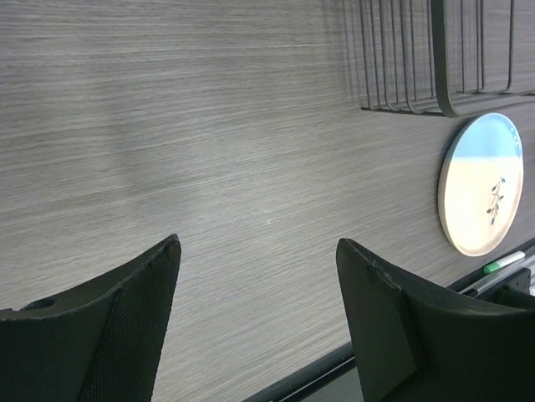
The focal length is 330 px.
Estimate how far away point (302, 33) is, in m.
0.302
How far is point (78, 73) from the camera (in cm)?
22.0
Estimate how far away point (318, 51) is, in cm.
31.3
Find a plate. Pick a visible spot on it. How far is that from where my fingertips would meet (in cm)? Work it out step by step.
Where the fingertips would meet: pixel (260, 243), depth ≈ 14.9 cm
Plate: pixel (481, 175), depth ≈ 47.2 cm
Ahead = object depth − fingertip depth = 47.2 − 14.9 = 32.3 cm
Right of the fingertips ≈ 31.4 cm
Down from the fingertips ≈ -5.8 cm
Distance = √(ahead² + right² + down²) = √(32.3² + 31.4² + (-5.8)²) = 45.4 cm
